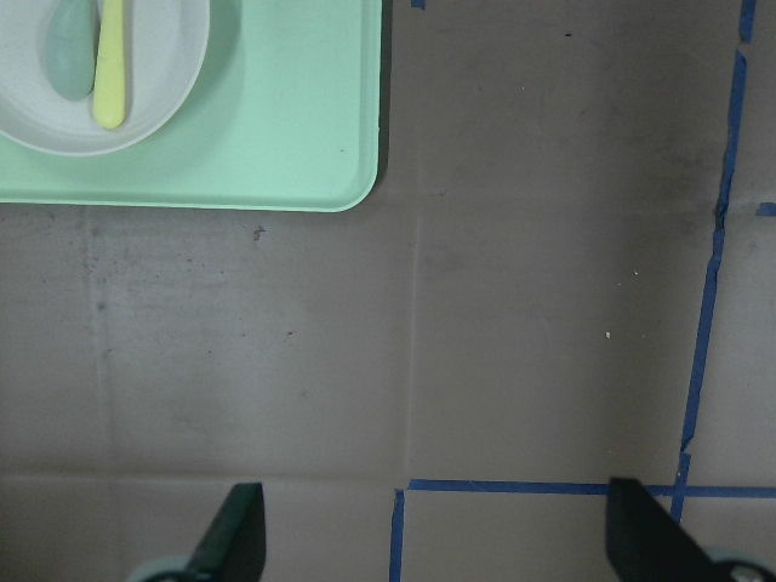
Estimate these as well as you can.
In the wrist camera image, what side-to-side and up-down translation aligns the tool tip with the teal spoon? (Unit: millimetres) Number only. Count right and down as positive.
(-239, -210)
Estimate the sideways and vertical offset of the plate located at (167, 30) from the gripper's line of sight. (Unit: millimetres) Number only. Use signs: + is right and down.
(-171, -216)
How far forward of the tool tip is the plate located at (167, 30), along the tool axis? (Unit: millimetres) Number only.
256
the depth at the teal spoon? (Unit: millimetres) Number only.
393
